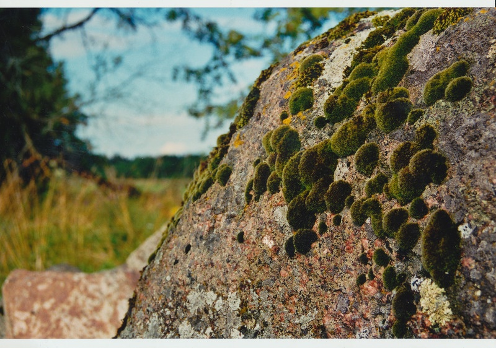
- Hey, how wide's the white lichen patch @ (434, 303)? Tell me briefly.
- The white lichen patch @ (434, 303): about 2.5 cm.
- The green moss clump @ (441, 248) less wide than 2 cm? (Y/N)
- N
